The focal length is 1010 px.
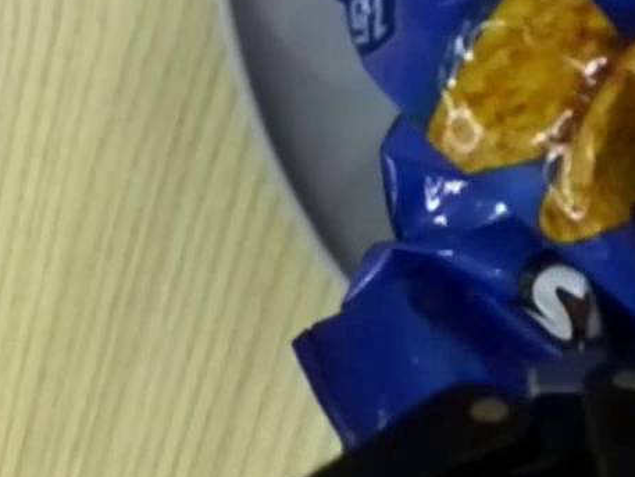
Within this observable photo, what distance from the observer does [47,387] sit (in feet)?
0.78

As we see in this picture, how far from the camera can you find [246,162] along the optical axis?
0.22m

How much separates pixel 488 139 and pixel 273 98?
65 mm

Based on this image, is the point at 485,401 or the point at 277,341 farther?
the point at 277,341

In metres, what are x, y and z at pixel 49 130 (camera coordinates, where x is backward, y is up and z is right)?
(-0.222, 0.023, -0.055)

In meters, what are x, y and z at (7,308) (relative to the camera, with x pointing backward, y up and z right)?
(-0.235, -0.015, -0.067)

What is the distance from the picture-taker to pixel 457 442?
0.11 metres

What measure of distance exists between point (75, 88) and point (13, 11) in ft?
0.06

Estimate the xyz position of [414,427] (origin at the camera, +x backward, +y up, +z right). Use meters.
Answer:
(-0.115, -0.021, 0.011)

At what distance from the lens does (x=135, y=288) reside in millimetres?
229

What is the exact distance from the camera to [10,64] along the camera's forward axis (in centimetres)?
22.0

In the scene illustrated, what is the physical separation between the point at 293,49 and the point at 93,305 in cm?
7.5

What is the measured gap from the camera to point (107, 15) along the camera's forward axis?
214mm

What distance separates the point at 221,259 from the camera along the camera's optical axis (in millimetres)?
225

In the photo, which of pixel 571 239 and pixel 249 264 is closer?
pixel 571 239

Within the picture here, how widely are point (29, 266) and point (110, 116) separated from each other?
0.04m

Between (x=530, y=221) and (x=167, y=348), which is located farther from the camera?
(x=167, y=348)

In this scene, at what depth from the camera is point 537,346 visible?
0.494 feet

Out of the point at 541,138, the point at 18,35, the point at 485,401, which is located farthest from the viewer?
the point at 18,35

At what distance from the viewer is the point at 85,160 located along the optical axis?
8.78 inches

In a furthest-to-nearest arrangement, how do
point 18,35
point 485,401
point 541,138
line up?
point 18,35, point 541,138, point 485,401

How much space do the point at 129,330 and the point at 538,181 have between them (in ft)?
0.39

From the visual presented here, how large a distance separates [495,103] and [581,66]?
14 mm
